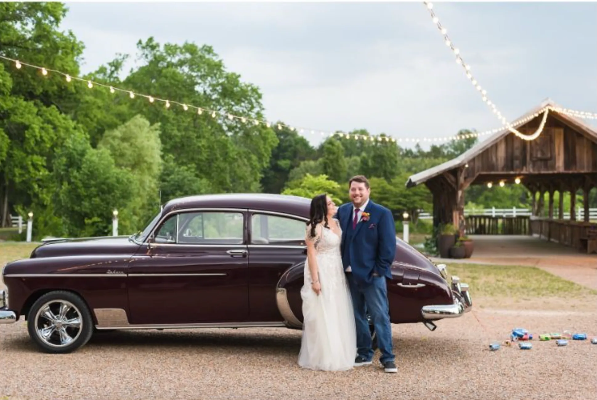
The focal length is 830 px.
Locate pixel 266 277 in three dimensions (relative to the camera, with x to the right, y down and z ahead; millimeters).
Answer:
(-323, 794, 8547)

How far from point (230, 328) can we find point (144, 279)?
1116 millimetres

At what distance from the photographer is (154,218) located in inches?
359

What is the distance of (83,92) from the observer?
1647 inches

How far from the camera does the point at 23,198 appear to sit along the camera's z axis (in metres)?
51.6

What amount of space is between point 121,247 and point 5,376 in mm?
1948

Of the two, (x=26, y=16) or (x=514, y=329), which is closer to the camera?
(x=514, y=329)

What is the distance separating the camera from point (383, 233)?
7781 millimetres

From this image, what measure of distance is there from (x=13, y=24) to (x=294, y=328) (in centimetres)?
3345

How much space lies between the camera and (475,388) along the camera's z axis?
709 cm

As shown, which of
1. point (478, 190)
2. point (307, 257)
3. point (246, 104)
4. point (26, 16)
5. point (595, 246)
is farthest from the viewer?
point (478, 190)

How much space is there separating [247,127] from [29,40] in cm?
1657

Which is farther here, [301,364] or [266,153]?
[266,153]

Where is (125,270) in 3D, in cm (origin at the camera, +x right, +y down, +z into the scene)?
(-180, 73, 868)

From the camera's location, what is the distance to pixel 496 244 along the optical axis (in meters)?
33.0

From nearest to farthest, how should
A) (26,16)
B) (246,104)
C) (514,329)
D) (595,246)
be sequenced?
(514,329) → (595,246) → (26,16) → (246,104)

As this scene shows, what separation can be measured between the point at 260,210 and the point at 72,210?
25.5 metres

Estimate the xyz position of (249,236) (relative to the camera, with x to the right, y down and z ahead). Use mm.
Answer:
(-521, 384, 8789)

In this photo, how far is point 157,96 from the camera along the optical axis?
48844mm

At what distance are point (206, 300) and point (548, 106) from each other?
19415 mm

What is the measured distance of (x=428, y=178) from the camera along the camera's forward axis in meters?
25.9

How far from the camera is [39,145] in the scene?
37625 mm

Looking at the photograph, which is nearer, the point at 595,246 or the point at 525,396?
the point at 525,396
